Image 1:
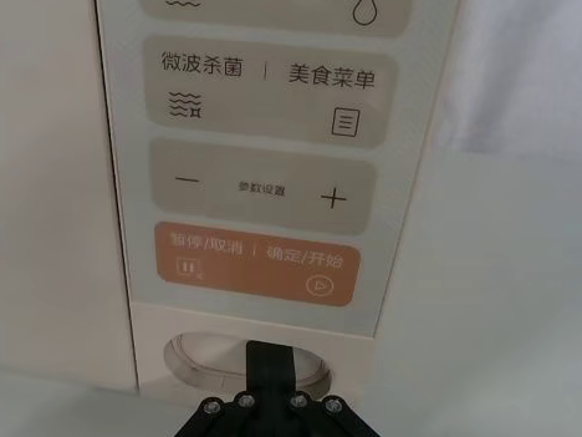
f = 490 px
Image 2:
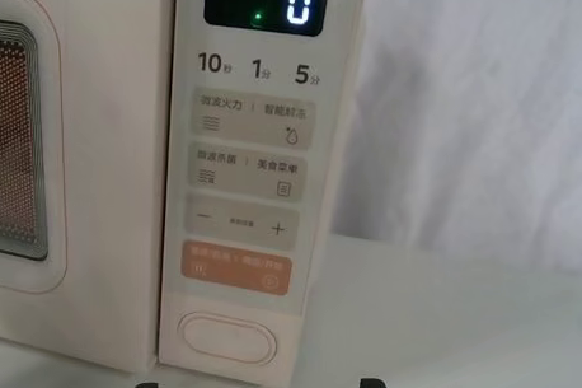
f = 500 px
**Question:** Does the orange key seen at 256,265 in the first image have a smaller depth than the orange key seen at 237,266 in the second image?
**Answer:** Yes.

